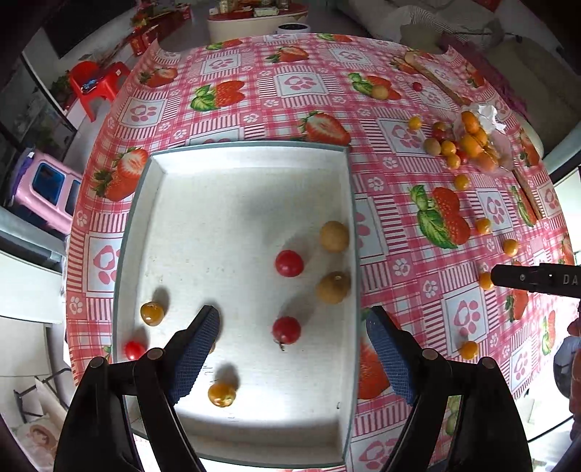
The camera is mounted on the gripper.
If the smaller orange fruit at (483, 223) gets towed away from the middle of the image, which side goes first, right or left?
a) right
b) left
a
A speaker who always confuses left and right asks for 'the right one' of the brown fruit at (333, 285) and the smaller orange fruit at (483, 223) in this picture. Which do they actually want, the smaller orange fruit at (483, 223) or the brown fruit at (333, 285)?
a) the smaller orange fruit
b) the brown fruit
b
Once the image is turned upside down by a half-turn rotation, is the brown fruit at (333, 285) on the left or right of the smooth round yellow tomato at (220, 394)?
a) right
b) left
b
